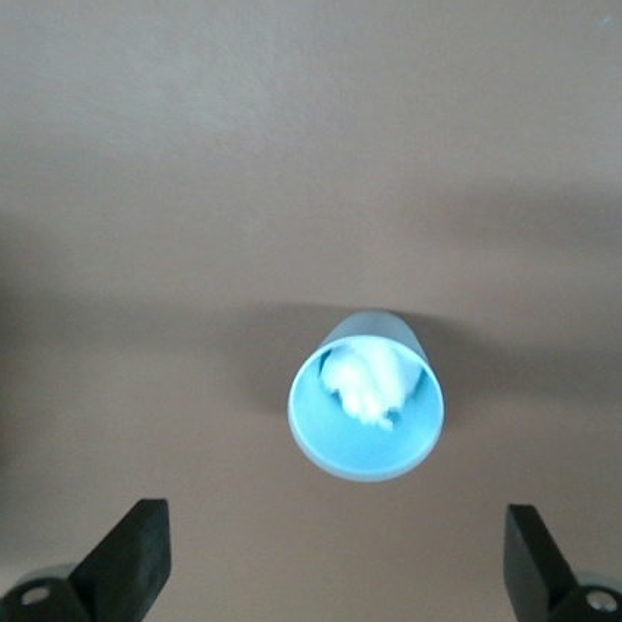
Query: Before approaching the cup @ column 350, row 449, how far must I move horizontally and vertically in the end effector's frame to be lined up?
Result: Left by 0.002 m, then down by 0.021 m.
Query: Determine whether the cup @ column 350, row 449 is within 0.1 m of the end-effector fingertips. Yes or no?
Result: No.
